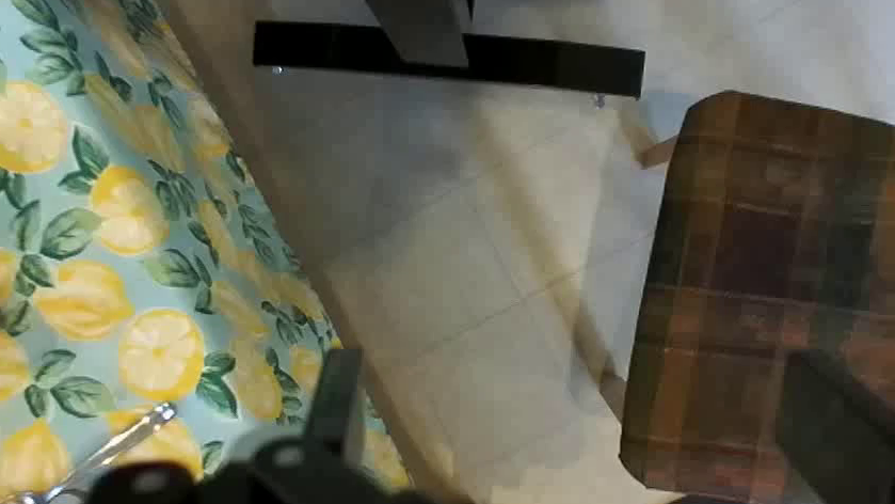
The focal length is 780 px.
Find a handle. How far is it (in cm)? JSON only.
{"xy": [162, 413], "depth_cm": 65.5}
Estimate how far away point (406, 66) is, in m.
1.241
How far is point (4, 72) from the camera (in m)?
0.655
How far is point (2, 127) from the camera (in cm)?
65.7
